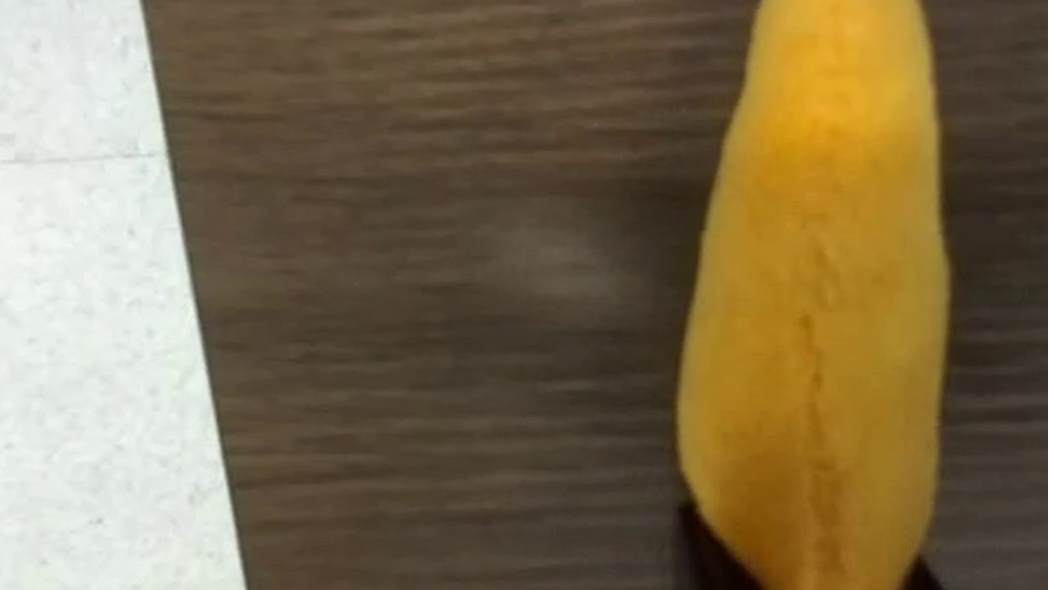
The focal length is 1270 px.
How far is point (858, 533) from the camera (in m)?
0.14
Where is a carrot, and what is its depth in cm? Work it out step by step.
Position in the image: (821, 281)
Endpoints: (682, 346), (945, 366)
Apparent span = √((945 - 682)² + (366 - 346)²) = 264 px
True span ≈ 3.0 cm
Distance = focal length × true span / apparent span = 1270 × 3.0 / 264 = 14.4 cm
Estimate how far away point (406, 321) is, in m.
0.18
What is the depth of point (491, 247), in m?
0.17
